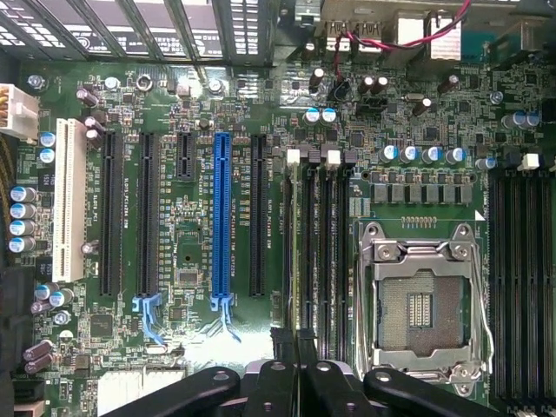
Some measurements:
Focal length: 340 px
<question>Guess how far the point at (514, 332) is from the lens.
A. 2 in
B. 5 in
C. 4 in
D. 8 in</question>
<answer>D</answer>
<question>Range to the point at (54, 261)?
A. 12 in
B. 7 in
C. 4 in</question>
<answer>B</answer>
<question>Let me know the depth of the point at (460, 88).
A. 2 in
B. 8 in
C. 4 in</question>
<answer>B</answer>
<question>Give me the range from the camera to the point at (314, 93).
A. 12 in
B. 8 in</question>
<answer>B</answer>
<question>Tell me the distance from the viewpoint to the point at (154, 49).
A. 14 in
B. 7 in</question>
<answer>B</answer>
